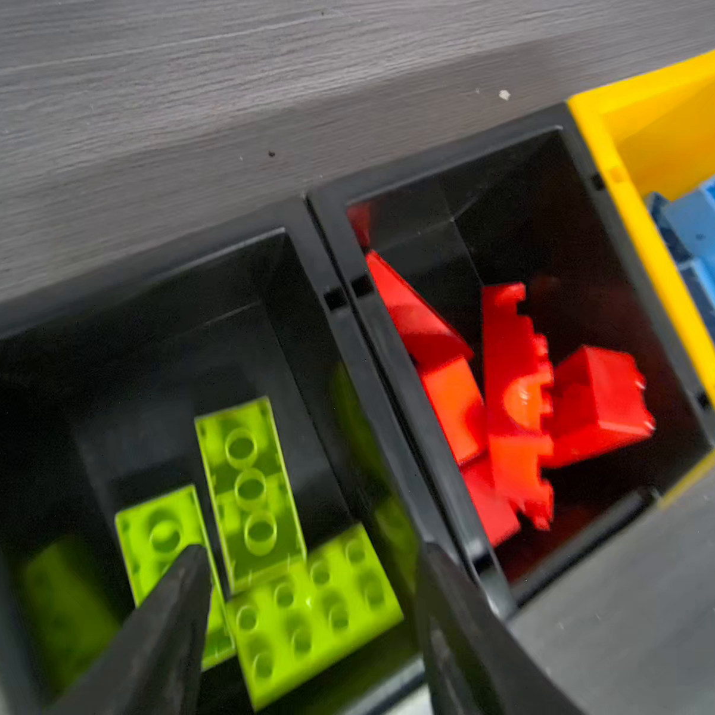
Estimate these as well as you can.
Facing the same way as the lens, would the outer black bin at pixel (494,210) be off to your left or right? Right
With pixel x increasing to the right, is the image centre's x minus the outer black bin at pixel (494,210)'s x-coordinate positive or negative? Negative
